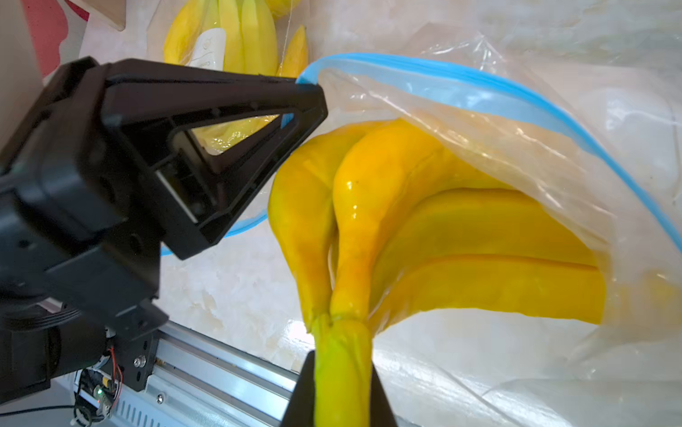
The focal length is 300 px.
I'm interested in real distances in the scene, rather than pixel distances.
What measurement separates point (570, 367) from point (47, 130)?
330 millimetres

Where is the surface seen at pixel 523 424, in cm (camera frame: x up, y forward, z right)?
(-15.1, 24.8, 14.0)

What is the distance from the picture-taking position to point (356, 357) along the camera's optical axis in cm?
7.3

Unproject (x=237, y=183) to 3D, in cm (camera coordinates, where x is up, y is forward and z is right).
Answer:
(1.3, 12.9, -4.5)

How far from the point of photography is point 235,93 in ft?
0.354

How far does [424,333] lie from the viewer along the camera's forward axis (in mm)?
279

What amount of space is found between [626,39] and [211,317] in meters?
0.475

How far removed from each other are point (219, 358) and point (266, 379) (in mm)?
67

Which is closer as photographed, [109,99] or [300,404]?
[300,404]

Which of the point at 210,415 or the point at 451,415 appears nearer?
the point at 451,415

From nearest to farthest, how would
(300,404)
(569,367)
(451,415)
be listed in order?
(300,404)
(569,367)
(451,415)

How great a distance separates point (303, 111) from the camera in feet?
0.415

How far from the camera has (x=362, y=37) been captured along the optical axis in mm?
332

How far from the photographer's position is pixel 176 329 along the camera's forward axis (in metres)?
0.385

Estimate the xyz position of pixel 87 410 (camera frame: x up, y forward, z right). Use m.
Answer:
(-0.243, 0.412, -0.340)

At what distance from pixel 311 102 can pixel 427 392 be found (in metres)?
0.254

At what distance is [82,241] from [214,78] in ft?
0.214

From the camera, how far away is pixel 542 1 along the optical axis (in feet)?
0.885

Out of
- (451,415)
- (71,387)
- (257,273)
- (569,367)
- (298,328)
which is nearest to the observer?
(569,367)

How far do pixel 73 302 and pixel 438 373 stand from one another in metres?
0.265

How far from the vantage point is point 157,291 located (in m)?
0.103

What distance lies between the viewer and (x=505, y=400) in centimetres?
25.3
